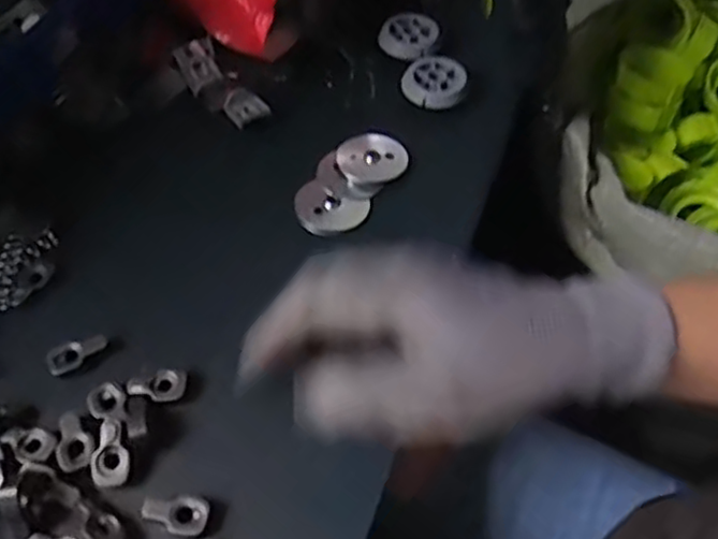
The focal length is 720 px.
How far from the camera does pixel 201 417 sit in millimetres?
372

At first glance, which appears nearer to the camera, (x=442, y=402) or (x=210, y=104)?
(x=442, y=402)

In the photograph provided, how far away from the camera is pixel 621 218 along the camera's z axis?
0.514 m

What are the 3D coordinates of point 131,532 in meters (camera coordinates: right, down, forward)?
(-0.103, 0.119, 0.339)

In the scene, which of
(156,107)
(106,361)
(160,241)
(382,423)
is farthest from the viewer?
(156,107)

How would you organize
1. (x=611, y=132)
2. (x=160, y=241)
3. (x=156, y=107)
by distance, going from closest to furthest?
(x=160, y=241)
(x=156, y=107)
(x=611, y=132)

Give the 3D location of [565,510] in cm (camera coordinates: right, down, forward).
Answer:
(12.6, 14.7, 44.7)

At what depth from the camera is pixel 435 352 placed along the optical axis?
274 mm

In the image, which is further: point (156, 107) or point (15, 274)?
point (156, 107)

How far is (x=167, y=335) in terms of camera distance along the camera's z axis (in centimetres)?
39.9

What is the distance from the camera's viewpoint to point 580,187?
54.2 cm

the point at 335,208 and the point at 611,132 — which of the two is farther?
the point at 611,132

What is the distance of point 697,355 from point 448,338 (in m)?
0.125

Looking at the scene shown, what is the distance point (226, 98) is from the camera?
49.7 cm

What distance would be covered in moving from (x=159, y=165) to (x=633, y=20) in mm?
451

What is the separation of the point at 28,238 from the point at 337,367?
0.793ft

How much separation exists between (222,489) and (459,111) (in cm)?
28.7

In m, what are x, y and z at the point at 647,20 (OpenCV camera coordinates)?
(0.271, -0.233, 0.658)

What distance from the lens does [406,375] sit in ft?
0.897

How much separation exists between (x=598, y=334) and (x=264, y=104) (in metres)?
0.290

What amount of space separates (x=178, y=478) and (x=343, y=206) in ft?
0.603

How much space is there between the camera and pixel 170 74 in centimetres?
50.1

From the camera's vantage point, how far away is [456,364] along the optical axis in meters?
0.273
